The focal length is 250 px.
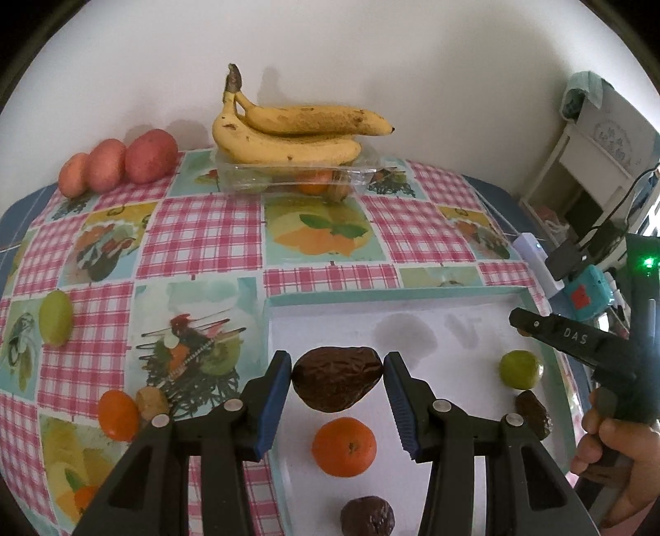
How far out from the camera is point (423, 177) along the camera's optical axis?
0.38 metres

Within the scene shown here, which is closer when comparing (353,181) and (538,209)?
(353,181)

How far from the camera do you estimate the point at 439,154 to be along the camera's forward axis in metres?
0.40

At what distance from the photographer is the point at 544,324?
0.15 metres

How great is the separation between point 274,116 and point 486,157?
0.44 meters

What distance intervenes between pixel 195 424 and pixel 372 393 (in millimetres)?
134

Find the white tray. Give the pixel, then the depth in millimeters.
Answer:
(474,297), 230 millimeters

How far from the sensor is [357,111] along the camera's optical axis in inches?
9.33

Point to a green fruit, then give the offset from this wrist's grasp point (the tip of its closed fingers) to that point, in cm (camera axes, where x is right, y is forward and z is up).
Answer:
(520,369), offset (16.8, 4.4, -3.6)

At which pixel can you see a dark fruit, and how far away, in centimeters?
(533, 414), 16.0 centimeters

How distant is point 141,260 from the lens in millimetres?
185

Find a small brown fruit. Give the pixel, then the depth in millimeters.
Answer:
[152,403], 118 millimeters

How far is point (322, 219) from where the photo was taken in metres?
0.26

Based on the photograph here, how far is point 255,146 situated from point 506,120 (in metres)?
0.49

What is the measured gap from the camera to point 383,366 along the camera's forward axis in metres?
0.11

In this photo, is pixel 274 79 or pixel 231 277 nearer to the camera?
pixel 231 277

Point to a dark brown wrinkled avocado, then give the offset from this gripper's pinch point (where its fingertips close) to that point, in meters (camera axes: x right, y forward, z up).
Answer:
(336, 383), offset (0.001, -0.025, -0.006)

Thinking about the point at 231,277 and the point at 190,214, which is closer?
the point at 231,277

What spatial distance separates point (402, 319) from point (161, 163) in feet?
1.09

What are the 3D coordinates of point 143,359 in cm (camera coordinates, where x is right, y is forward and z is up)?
(-14.5, 14.8, -5.2)

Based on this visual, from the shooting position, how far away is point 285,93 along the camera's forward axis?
0.908ft

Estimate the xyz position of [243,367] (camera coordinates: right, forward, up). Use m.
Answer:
(-0.064, 0.166, -0.055)
